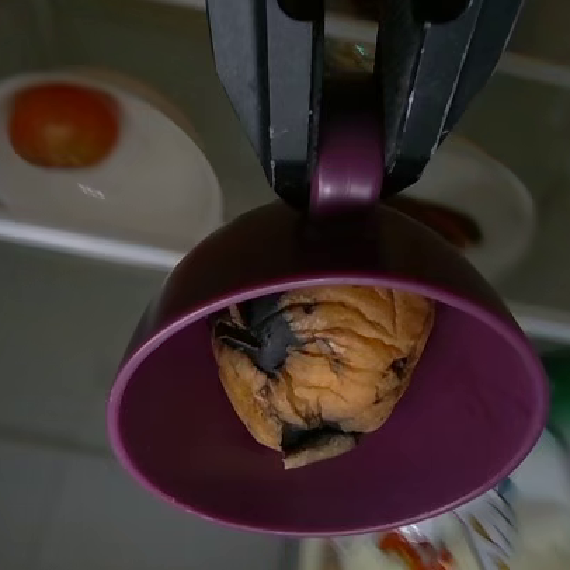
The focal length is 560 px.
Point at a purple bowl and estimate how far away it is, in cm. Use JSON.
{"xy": [468, 420], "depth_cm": 13.8}
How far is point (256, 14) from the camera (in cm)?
6.7
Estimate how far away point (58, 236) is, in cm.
19.2
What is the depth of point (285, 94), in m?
0.075
